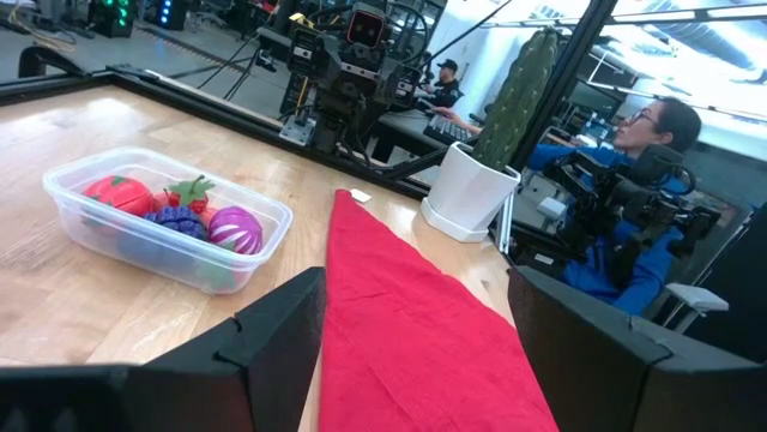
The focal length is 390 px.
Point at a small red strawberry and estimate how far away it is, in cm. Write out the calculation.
Pixel: (187, 196)
Edges: (171, 186), (207, 196)
Size in the image = sqrt((207 - 171)^2 + (196 - 186)^2) = 37 px
Actual size ≈ 3.3 cm
Depth = focal length * actual size / size in the image = 390 * 3.3 / 37 = 34.8 cm
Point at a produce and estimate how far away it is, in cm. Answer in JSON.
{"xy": [118, 191], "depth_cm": 30.5}
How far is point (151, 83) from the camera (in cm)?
65.8
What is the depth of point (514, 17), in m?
3.74
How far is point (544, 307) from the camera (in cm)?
8.7
